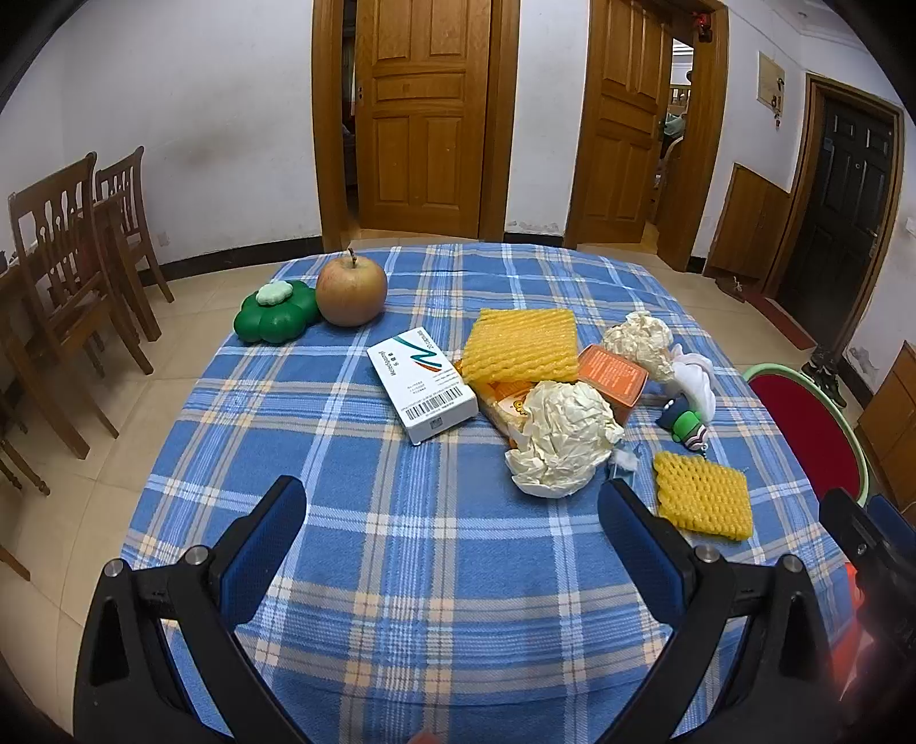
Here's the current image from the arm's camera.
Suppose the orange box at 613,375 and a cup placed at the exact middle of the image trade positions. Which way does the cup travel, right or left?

Right.

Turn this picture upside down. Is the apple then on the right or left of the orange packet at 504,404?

Right.

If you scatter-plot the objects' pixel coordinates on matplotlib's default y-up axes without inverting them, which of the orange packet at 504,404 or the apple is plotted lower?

The apple.

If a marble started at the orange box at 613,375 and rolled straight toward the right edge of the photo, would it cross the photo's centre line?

No.

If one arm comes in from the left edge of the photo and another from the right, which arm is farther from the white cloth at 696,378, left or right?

Left.

